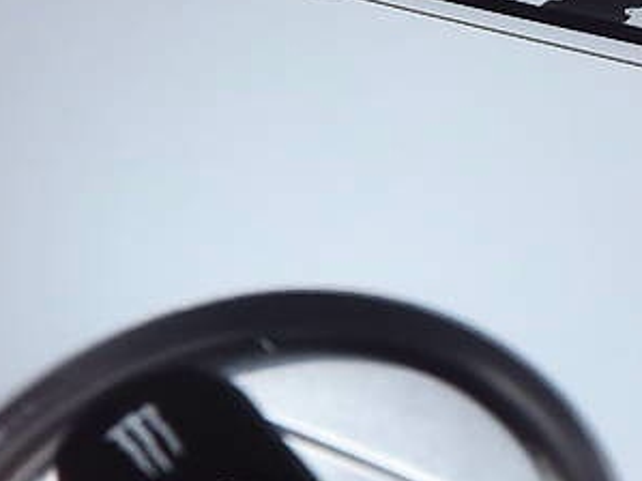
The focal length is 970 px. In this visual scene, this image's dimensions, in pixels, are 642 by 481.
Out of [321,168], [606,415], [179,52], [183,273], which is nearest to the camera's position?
[606,415]

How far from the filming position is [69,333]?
322 millimetres

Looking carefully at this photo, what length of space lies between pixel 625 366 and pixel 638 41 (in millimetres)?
197

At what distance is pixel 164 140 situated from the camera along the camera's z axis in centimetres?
41.4

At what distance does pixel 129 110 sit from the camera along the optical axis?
0.440 meters

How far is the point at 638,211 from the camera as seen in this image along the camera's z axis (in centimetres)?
32.1

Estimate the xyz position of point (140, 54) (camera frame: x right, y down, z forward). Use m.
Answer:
(-0.088, -0.091, 0.487)

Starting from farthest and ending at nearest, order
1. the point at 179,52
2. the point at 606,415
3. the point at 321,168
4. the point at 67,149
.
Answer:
the point at 179,52 → the point at 67,149 → the point at 321,168 → the point at 606,415

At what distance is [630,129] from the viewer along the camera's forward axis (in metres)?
0.361

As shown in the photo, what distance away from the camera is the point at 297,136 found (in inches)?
15.69

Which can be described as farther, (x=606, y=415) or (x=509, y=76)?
(x=509, y=76)

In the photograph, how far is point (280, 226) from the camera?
350mm

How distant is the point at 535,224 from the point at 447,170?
0.048 m

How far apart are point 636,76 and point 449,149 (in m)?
0.088

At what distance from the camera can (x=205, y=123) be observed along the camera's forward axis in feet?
1.378

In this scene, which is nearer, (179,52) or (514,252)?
(514,252)

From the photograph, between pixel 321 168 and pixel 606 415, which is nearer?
pixel 606 415

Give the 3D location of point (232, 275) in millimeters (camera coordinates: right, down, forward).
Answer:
(-29, 12, 332)

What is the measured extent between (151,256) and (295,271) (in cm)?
5.5

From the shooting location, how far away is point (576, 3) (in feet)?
1.481

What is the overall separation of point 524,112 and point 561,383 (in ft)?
0.492

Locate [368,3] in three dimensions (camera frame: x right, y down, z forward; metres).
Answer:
(0.024, -0.120, 0.494)

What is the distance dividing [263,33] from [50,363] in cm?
22.9
